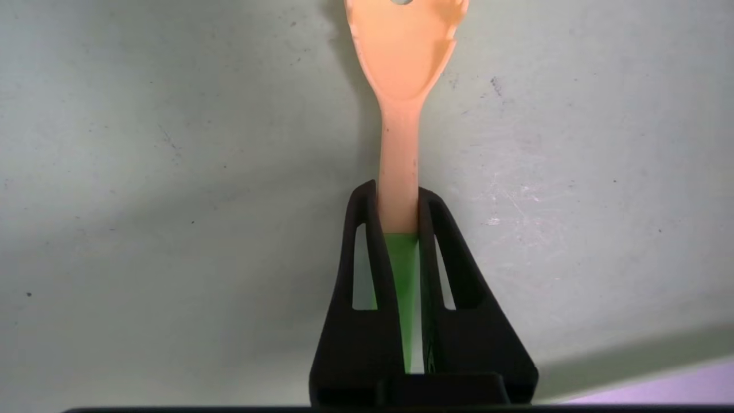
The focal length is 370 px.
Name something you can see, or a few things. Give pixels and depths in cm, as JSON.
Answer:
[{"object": "pasta fork", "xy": [399, 138], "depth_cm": 10.9}]

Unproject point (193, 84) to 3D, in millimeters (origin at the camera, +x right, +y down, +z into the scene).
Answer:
(-57, -41, 121)

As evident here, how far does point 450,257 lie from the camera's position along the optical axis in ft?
0.320

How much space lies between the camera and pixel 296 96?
0.122 m

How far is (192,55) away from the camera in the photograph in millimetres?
119

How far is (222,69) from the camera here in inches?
4.72

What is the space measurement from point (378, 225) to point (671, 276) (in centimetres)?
11.8

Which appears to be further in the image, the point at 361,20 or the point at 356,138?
the point at 356,138

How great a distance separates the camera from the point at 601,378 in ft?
0.457

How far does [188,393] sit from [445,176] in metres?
0.128

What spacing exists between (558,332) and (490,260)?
0.041 meters

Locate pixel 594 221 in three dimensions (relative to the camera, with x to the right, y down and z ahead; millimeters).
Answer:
(82, 4, 132)

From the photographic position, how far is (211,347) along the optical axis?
5.45 inches

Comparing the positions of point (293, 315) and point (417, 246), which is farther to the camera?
point (293, 315)

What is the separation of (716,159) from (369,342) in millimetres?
142

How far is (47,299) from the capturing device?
13.4 cm

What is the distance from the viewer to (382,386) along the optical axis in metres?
0.061

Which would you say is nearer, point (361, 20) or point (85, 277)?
point (361, 20)
